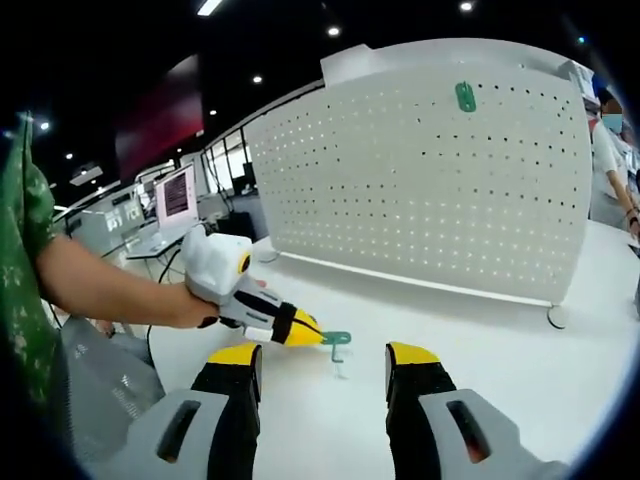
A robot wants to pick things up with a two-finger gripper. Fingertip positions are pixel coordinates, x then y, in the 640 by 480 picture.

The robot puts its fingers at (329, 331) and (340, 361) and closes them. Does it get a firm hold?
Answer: Yes

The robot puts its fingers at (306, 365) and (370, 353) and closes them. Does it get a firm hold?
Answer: No

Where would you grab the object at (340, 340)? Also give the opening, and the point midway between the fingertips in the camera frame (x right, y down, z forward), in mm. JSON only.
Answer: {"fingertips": [[306, 351], [366, 340]], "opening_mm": 83, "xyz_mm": [17, 132, 262]}

